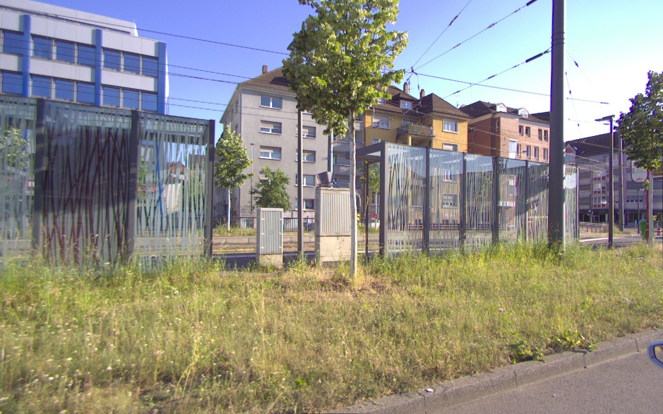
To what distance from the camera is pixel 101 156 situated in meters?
5.49

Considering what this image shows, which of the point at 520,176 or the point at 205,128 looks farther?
the point at 520,176

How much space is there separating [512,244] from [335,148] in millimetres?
34233

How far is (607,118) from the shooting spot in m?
11.9

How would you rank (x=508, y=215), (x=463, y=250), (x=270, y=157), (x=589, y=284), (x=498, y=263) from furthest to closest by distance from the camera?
(x=270, y=157) → (x=508, y=215) → (x=463, y=250) → (x=498, y=263) → (x=589, y=284)

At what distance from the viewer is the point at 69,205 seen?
17.4 feet

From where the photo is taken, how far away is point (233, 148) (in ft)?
63.9

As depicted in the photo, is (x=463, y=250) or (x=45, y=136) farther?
(x=463, y=250)

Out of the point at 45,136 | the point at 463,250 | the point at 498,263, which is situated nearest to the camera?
the point at 45,136

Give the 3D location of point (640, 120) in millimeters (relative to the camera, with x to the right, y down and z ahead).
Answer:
(8847, -2473, 9821)

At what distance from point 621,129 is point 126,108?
13348 millimetres

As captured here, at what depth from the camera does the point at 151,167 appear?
5642 millimetres

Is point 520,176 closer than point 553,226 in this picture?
No

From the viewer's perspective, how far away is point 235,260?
7369mm

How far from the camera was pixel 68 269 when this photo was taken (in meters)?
4.70

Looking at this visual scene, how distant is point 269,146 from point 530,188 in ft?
104

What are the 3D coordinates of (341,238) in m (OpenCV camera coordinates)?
(0.16, 0.59, 7.28)

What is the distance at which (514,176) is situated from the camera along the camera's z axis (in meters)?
9.85

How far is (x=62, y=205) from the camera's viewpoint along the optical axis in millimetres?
5276

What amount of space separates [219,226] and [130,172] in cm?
1421

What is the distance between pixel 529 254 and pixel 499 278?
95.8 inches

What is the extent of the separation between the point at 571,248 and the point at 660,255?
3.09 m

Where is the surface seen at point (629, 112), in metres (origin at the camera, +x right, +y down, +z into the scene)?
(8.99, -2.84, 10.35)
